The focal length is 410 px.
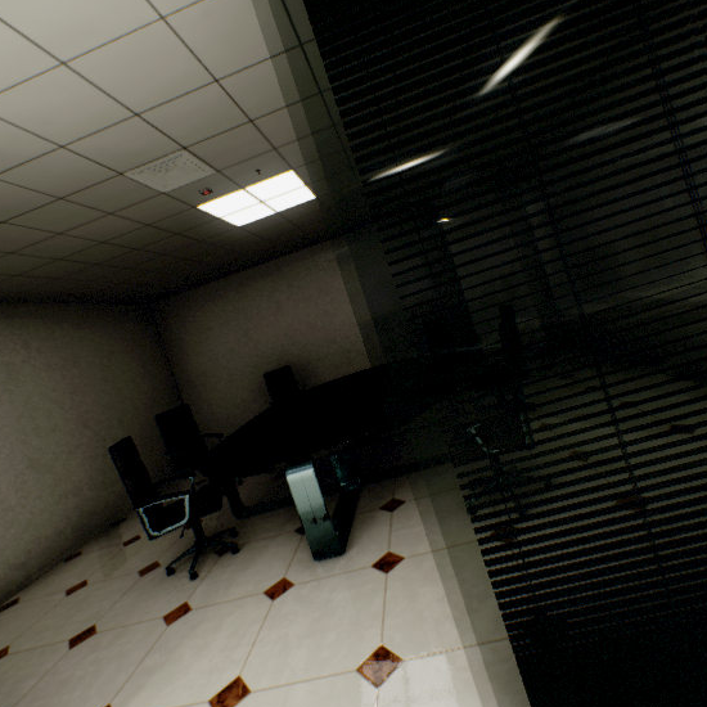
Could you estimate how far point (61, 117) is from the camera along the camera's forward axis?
6.96ft

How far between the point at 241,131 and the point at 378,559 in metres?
3.02

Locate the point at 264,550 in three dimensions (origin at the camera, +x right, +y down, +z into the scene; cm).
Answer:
(-71, 156, 338)

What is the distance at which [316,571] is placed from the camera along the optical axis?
2841 millimetres

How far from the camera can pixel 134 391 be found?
6631 millimetres

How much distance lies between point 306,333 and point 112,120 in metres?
5.18

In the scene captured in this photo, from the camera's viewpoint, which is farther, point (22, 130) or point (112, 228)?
point (112, 228)

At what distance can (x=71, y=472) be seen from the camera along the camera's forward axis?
5190 mm

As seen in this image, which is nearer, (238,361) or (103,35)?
(103,35)

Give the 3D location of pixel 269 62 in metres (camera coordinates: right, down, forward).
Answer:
(-0.46, -1.60, 2.18)

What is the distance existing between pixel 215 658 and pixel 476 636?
56.4 inches

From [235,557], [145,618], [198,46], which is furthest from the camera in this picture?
[235,557]

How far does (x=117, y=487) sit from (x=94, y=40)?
18.3 feet

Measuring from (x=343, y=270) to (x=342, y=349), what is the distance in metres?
1.37

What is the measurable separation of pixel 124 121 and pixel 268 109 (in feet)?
2.82

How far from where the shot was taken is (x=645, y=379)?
423 centimetres

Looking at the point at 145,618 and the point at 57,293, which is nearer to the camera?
the point at 145,618

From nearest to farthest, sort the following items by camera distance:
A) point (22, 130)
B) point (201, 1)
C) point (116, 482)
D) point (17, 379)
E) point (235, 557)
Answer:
point (201, 1)
point (22, 130)
point (235, 557)
point (17, 379)
point (116, 482)

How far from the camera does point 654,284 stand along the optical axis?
3853 millimetres

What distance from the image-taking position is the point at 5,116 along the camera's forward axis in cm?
200

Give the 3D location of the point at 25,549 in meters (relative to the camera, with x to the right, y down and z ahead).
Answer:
(-3.40, 2.01, 4.45)

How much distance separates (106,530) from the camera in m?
5.32

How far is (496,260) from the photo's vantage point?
6372mm
